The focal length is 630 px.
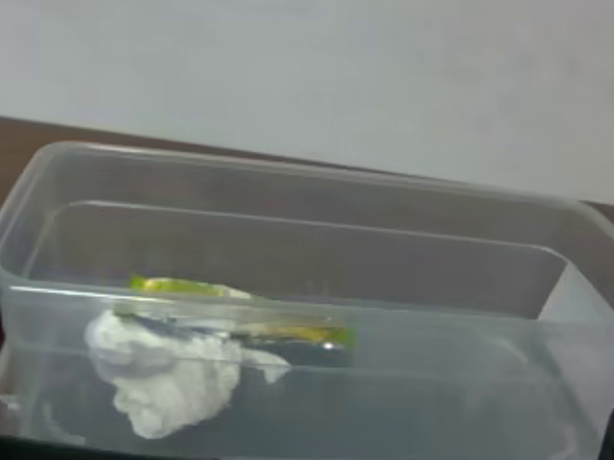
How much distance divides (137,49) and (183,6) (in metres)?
0.057

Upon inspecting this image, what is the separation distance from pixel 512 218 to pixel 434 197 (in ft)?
0.165

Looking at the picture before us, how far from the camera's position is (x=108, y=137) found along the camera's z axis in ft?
1.914

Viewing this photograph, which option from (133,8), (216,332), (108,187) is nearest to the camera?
(216,332)

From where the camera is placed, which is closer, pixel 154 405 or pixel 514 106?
pixel 154 405

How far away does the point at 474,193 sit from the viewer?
1.201ft

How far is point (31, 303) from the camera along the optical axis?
24.4cm

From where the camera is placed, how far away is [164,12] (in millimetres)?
548

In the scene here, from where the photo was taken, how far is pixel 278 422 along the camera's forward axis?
28.7 centimetres

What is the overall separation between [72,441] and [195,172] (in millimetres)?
149

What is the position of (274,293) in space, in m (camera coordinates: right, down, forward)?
(-0.021, 0.040, 0.389)

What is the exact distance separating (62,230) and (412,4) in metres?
0.377

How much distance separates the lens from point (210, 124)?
23.71 inches

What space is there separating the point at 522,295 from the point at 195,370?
0.726ft

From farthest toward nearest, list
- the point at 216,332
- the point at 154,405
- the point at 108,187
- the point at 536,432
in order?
the point at 108,187
the point at 536,432
the point at 154,405
the point at 216,332

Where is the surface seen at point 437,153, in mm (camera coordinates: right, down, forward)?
(130, -77, 634)

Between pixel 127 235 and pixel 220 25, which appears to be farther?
pixel 220 25

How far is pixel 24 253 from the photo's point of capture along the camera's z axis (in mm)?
300

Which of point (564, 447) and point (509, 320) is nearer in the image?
point (509, 320)

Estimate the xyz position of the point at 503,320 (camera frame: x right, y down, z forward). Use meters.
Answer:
(0.081, 0.038, 0.262)

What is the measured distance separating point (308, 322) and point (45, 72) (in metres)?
0.435

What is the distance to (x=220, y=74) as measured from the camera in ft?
1.899

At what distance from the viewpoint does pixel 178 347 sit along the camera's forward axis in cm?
26.1
